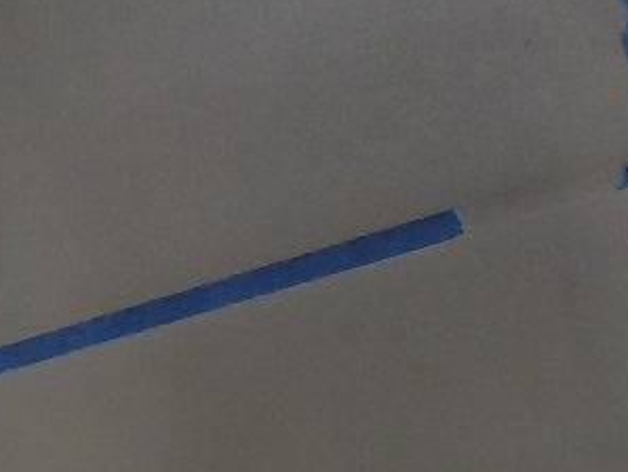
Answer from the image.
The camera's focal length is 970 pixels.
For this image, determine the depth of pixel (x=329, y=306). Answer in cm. 33.9 cm.
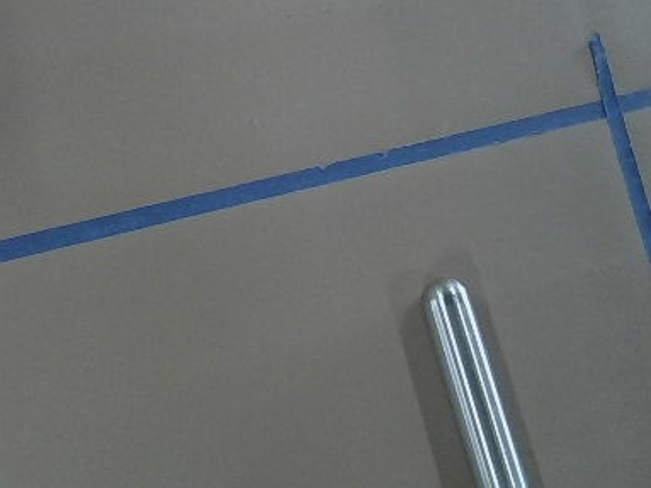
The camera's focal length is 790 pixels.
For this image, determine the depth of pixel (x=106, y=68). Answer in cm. 36.8 cm.
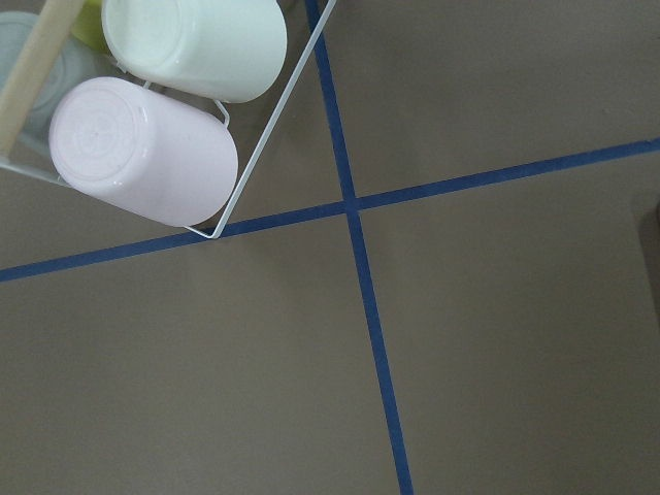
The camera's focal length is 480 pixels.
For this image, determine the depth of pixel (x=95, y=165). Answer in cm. 22.6 cm.
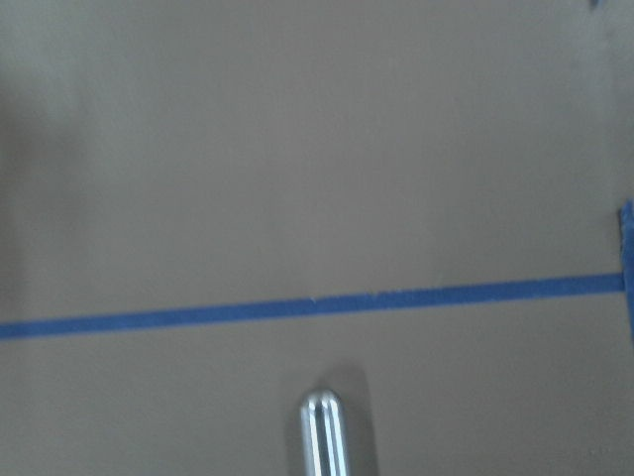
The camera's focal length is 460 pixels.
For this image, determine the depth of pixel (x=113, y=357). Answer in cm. 30.2 cm.
